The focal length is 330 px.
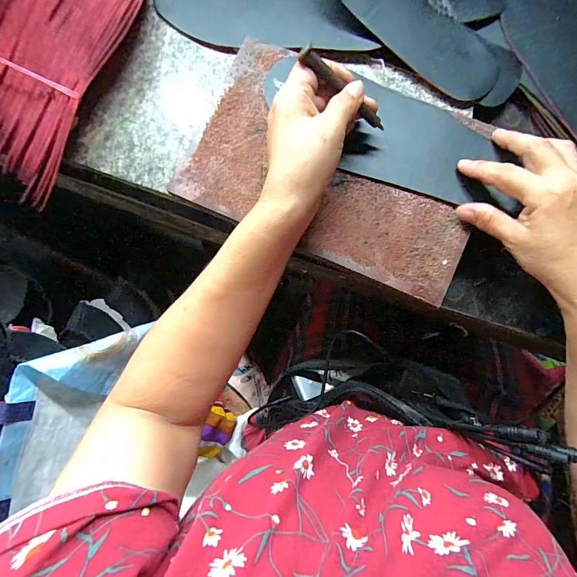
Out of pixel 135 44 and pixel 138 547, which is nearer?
pixel 138 547

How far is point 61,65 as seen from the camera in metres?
0.347

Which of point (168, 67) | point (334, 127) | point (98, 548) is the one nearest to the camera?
point (98, 548)

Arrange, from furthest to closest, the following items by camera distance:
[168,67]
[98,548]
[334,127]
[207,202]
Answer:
[168,67] → [207,202] → [334,127] → [98,548]

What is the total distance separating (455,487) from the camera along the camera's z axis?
0.224 m

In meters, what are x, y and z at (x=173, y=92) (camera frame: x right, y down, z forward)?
(-0.119, -0.208, 0.379)

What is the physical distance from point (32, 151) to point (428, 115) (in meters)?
0.379

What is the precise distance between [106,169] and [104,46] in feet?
0.381

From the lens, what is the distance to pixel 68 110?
1.143ft

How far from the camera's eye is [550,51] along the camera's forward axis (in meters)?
0.335

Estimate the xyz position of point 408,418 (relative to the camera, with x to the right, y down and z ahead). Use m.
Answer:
(0.125, 0.133, 0.321)

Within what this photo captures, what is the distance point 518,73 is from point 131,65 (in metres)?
0.411

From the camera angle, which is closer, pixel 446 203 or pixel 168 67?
pixel 446 203

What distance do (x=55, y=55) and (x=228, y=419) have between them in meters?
0.468

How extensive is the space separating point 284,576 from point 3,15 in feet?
1.614

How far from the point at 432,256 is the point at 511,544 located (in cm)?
21.5

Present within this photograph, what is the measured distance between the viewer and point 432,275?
0.290 metres

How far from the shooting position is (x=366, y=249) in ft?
0.989

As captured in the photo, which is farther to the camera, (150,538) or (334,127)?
(334,127)

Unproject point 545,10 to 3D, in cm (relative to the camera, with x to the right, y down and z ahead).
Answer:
(27.4, -29.2, 34.3)

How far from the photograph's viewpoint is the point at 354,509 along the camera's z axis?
0.650 ft

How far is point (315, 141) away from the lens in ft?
0.805

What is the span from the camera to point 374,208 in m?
0.307
